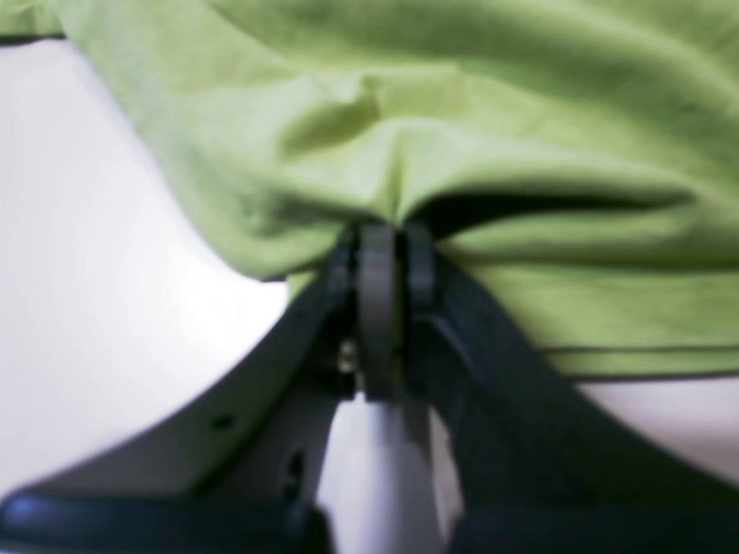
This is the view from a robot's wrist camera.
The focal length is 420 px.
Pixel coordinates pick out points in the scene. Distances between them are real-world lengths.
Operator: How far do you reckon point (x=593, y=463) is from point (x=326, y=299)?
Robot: 2 in
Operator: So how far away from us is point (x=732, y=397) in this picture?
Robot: 4 in
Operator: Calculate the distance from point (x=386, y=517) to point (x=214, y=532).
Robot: 3 in
